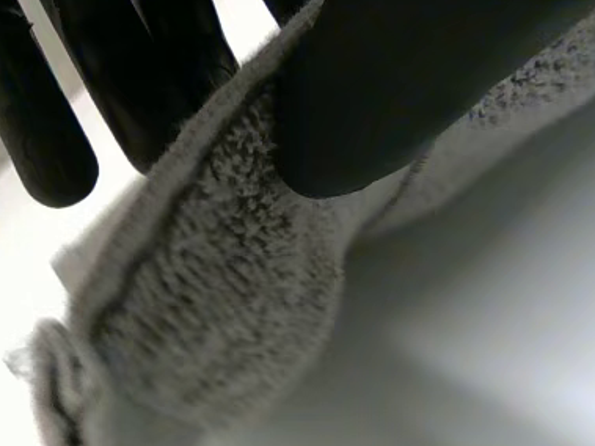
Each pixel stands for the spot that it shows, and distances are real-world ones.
Q: How far apart, point to point, are pixel (548,404) and pixel (11,192)?
A: 58.0 centimeters
Q: Which object has the greater depth, pixel (372,382) or pixel (11,192)?
A: pixel (11,192)
Q: What is the distance between the camera and pixel (496,350)?
A: 22.1 centimeters
Q: Answer this for the image: pixel (548,404) closer to the camera than pixel (5,402)?
A: yes
Q: Depth reading at pixel (468,338)?
A: 22.9 centimeters
Q: What's the length of the vector from pixel (468,338) to pixel (496,350)?
A: 1.1 centimeters
